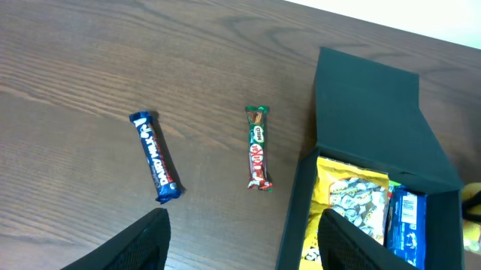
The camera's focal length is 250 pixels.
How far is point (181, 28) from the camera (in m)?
0.463
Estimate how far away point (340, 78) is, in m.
0.455
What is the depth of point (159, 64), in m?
0.431
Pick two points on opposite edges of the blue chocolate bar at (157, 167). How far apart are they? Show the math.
Physical size ≈ 14.1 cm
Opposite edges: (135, 112), (170, 199)
Apparent size = √((170 − 135)² + (199 − 112)²) = 94 px
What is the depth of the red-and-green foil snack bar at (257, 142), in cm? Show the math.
Physical size ≈ 12.9 cm
Opposite edges: (256, 107), (260, 189)
Apparent size = √((260 − 256)² + (189 − 107)²) = 82 px
Distance from the camera = focal length × physical size / apparent size = 250 × 12.9 / 82 = 39.3 cm
